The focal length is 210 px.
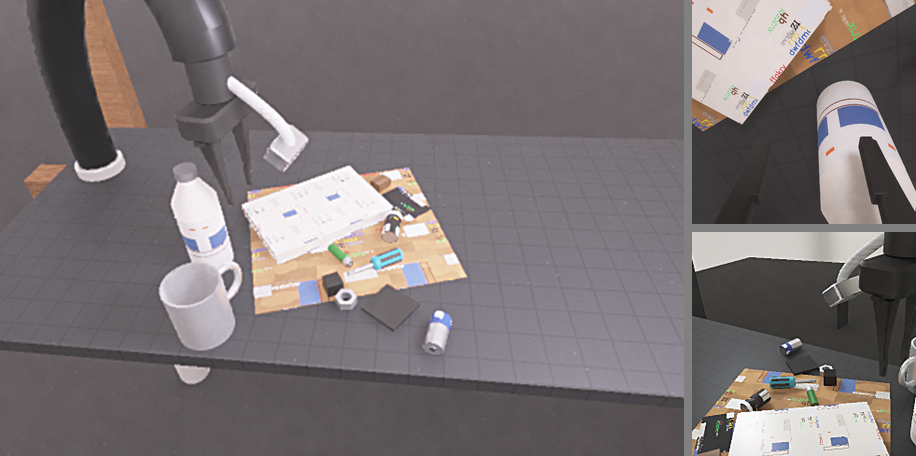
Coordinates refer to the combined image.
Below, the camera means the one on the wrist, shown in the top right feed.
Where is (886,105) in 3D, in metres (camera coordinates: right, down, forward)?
(0.093, -0.008, 0.231)

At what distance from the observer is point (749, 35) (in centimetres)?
17.0

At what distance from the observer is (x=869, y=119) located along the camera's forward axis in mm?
162

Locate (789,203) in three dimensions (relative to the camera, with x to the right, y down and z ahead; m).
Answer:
(-0.025, 0.154, 0.350)

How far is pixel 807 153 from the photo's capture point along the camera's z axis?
28.0 cm

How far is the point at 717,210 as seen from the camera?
366 millimetres

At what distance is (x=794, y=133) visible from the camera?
0.26 meters

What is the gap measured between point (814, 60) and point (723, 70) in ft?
0.28

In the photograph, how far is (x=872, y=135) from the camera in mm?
146

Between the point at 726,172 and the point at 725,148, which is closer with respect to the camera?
the point at 725,148

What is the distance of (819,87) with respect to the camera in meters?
0.22

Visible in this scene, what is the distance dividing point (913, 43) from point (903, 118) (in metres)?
0.09

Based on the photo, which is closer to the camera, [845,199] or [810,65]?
[845,199]

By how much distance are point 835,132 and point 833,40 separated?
0.09 m

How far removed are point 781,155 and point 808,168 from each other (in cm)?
4.5

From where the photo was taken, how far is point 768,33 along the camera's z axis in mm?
169

